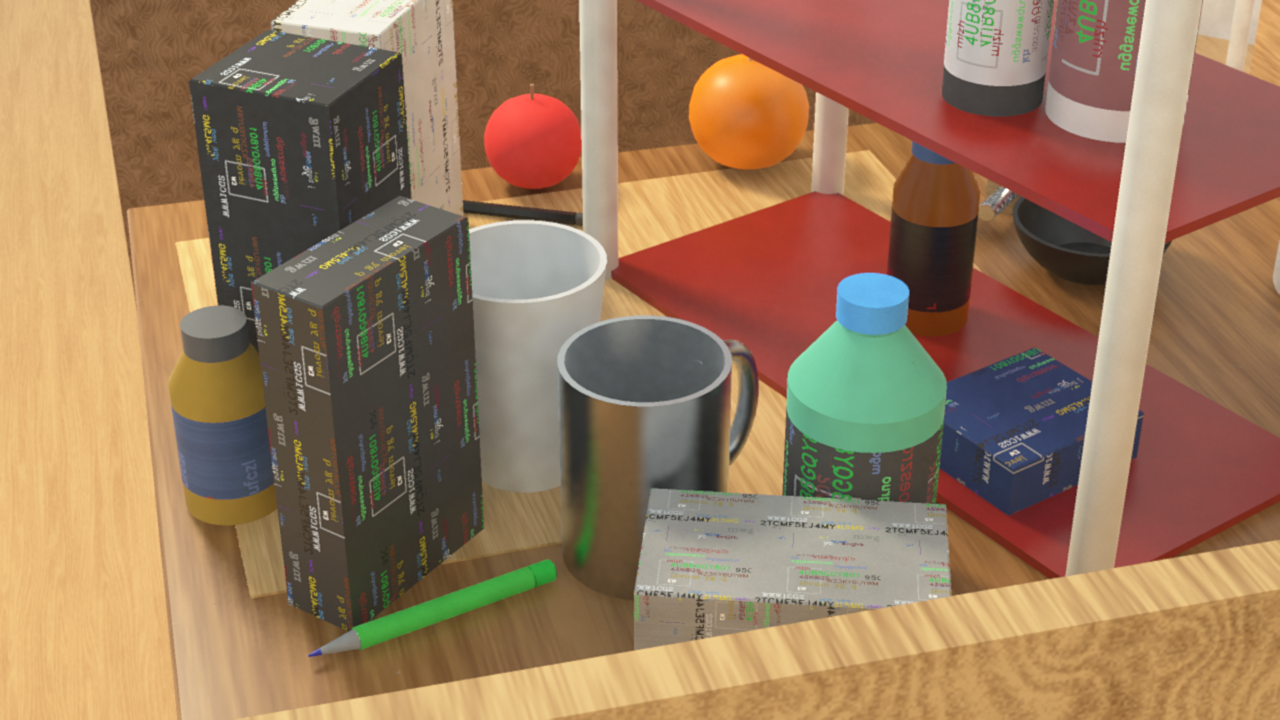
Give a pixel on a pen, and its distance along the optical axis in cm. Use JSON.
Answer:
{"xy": [442, 608], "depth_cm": 87.4}

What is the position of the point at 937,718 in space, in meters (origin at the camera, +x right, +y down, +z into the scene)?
(0.079, 0.095, 0.527)

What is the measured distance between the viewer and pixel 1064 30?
86.9 centimetres

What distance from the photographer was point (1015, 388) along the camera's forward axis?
0.98 meters

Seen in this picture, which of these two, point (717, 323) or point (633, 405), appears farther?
point (717, 323)

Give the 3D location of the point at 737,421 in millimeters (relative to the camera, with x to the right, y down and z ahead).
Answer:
(46, 29, 939)

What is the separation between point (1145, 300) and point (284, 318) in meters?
0.35

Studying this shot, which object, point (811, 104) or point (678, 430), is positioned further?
point (811, 104)

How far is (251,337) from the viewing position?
95.3 centimetres

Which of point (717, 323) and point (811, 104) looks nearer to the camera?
point (717, 323)

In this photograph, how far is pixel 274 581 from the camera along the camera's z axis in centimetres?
90.2

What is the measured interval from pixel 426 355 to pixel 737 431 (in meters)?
0.17

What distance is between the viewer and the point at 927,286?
41.85 inches

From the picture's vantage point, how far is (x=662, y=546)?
0.82 meters

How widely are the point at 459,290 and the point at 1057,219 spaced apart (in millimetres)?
460

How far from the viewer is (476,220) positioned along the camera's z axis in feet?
3.96

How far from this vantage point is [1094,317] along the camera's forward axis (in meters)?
1.11

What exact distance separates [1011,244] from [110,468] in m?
1.39
